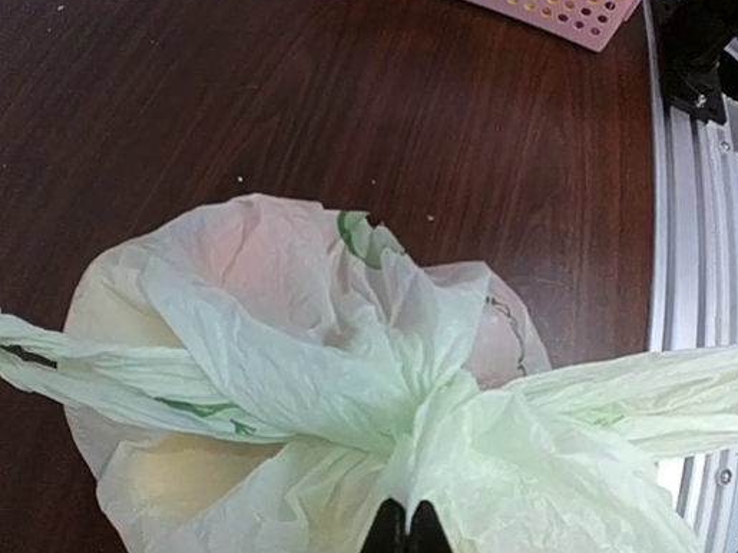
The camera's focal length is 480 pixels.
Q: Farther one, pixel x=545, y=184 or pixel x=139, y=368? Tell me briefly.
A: The farther one is pixel x=545, y=184.
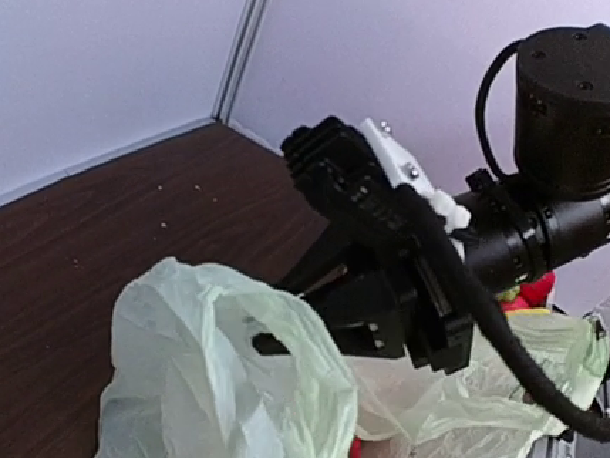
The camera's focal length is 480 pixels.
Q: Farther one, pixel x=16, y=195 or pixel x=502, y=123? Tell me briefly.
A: The farther one is pixel x=502, y=123.
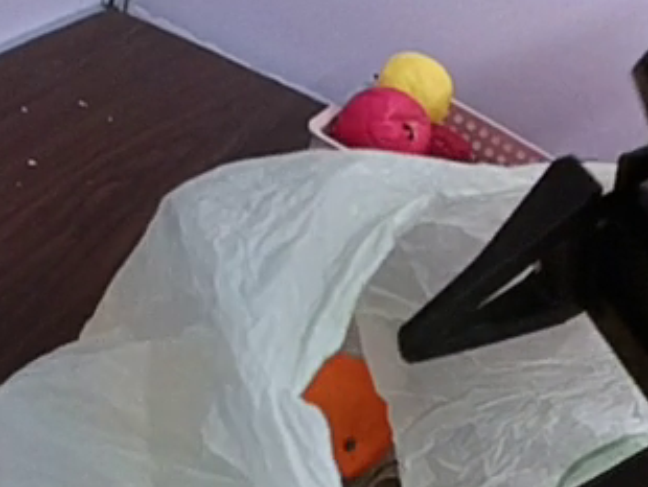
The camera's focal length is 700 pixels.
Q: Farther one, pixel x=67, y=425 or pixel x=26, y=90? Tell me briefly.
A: The farther one is pixel x=26, y=90.
